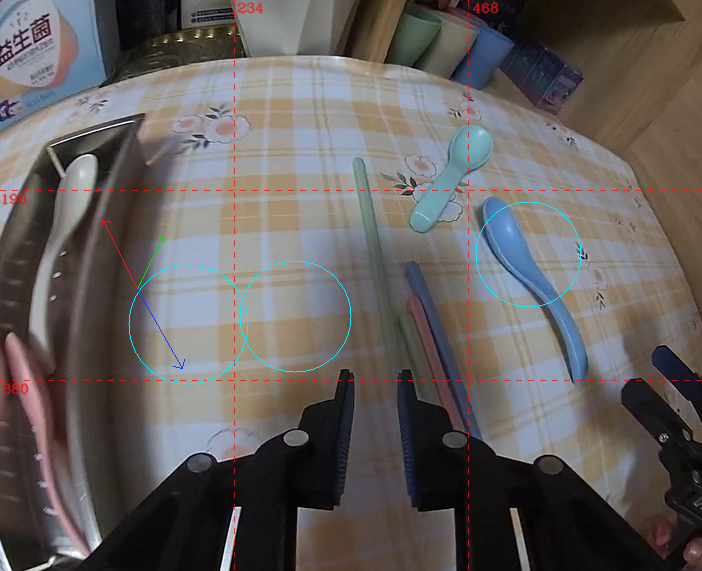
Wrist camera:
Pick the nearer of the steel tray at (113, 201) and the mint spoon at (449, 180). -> the steel tray
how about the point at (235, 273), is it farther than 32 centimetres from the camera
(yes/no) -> no
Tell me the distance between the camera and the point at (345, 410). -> 9.4 centimetres
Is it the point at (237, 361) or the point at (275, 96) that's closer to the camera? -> the point at (237, 361)
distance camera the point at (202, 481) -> 5.9 centimetres
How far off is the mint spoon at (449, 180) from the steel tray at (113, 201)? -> 21.5 centimetres
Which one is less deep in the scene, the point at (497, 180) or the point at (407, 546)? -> the point at (407, 546)
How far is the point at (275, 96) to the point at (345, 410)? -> 27.1 centimetres
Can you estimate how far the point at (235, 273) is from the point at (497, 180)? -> 23.5 centimetres
